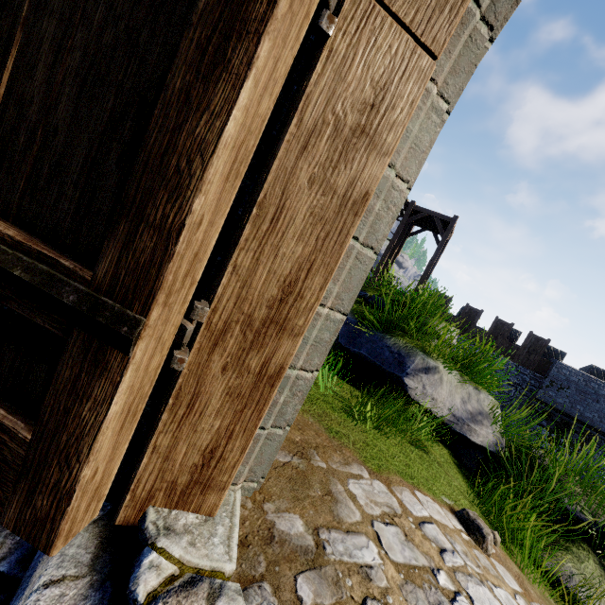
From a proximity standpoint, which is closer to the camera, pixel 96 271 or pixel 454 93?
pixel 96 271

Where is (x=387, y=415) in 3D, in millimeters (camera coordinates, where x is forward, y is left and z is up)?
(3328, -931, -1243)

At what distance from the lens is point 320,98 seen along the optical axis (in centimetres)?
105

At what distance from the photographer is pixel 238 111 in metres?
0.81

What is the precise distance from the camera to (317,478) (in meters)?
2.07

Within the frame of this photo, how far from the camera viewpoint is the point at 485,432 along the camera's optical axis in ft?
14.1

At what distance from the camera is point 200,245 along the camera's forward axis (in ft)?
3.14

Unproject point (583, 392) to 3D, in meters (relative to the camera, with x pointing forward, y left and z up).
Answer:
(17.50, -16.27, -5.22)

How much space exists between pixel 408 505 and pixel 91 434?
229 cm

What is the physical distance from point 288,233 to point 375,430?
288 centimetres

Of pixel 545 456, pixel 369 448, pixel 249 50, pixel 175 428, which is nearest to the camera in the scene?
pixel 249 50

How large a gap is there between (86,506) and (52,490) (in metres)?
0.14

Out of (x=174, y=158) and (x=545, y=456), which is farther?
(x=545, y=456)

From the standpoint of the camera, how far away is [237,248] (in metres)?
1.11

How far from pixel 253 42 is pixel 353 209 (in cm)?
61

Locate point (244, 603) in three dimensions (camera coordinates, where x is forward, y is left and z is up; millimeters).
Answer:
(1213, 233, -1207)

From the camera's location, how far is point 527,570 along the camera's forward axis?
9.11 ft

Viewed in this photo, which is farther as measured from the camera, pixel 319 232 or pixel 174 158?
pixel 319 232

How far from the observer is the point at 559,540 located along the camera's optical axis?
3506 mm

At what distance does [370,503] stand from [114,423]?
1845 mm

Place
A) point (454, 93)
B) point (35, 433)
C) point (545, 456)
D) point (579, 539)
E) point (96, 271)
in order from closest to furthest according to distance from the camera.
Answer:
point (96, 271) → point (35, 433) → point (454, 93) → point (579, 539) → point (545, 456)

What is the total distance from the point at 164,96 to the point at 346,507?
2.28m

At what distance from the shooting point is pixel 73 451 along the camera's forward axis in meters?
0.95
